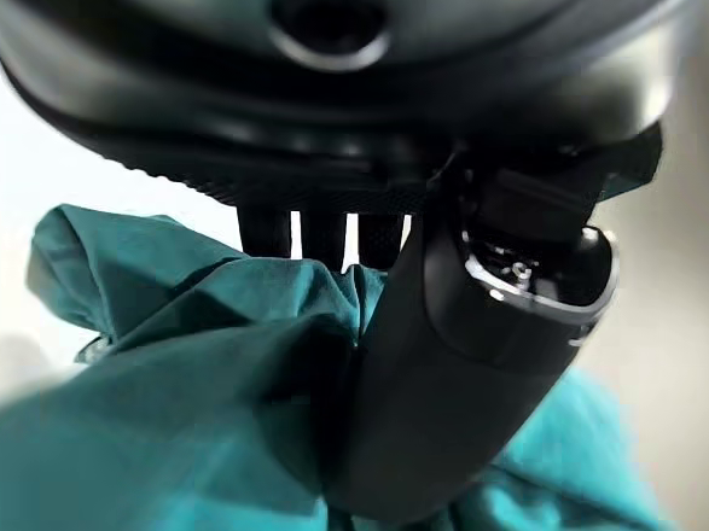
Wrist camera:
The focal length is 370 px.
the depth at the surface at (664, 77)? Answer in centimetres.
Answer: Around 4.7 centimetres.
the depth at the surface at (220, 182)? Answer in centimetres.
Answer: Around 7.8 centimetres.
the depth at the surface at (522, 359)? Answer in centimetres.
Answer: Around 6.0 centimetres.
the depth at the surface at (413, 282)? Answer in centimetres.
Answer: Around 6.7 centimetres.
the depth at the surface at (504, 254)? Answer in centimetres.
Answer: Around 6.3 centimetres.
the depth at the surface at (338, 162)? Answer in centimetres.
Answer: Around 6.6 centimetres.
